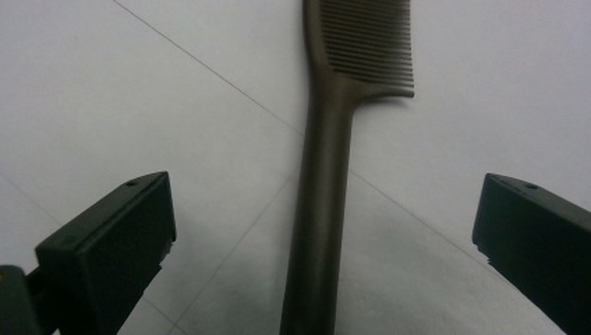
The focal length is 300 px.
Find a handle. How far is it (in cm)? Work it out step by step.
Location: (314, 257)
Endpoints: (296, 210), (343, 214)
Size in the image = √((343 − 296)² + (214 − 210)²) = 47 px
Actual size ≈ 1.8 cm
Distance = focal length × actual size / size in the image = 300 × 1.8 / 47 = 11.5 cm
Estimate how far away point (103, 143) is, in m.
0.13
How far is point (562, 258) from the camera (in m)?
0.07
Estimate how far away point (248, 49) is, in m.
0.14
